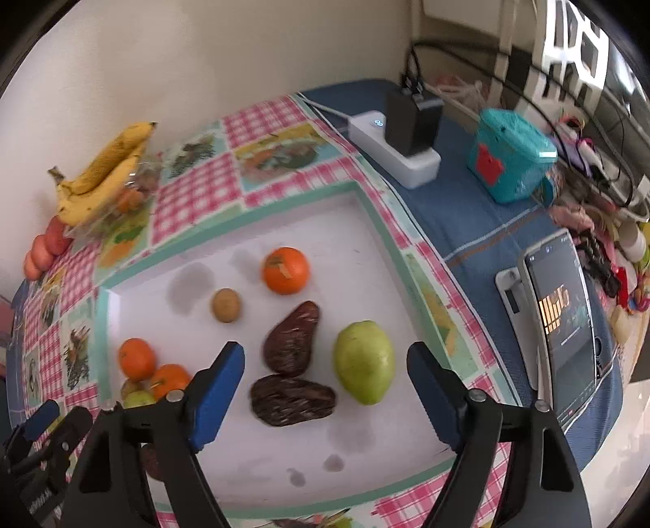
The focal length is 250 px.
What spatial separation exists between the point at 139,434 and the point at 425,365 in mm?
108

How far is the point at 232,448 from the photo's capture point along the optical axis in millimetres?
150

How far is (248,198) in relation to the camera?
0.240m

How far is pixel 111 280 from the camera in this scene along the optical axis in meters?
0.197

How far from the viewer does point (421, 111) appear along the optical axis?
166 mm

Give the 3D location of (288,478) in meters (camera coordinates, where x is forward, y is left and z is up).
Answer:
(0.138, 0.026, -0.146)

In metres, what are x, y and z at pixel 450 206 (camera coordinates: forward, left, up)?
(0.219, -0.127, 0.073)

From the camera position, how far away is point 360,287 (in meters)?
0.192

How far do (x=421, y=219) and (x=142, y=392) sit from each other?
282 millimetres

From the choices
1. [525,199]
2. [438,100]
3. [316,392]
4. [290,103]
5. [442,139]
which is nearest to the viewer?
[316,392]

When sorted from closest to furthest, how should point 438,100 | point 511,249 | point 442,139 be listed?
1. point 438,100
2. point 511,249
3. point 442,139

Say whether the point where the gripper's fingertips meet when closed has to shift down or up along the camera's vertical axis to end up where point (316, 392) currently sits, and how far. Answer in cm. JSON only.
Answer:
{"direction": "down", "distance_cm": 3.3}

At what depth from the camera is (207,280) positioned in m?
0.210

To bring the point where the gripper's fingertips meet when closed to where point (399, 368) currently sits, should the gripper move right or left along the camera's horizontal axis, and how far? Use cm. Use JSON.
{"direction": "right", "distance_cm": 5.3}

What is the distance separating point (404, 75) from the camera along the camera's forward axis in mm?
153

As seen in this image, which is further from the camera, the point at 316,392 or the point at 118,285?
the point at 118,285

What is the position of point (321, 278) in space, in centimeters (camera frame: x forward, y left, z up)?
(19.8, 0.2, 0.1)

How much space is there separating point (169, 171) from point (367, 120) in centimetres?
30.0

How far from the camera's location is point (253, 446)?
0.150 metres

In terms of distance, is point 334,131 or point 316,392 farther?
point 334,131

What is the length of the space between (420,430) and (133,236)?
0.371 metres

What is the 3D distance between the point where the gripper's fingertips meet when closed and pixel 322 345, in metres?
0.049

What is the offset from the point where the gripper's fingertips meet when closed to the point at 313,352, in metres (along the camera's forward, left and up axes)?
(0.046, 0.009, -0.017)

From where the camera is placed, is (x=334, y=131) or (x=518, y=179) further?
(x=334, y=131)

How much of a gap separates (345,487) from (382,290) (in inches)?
6.11

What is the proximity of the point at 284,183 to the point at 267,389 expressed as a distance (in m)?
0.195

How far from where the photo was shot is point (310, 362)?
0.172 metres
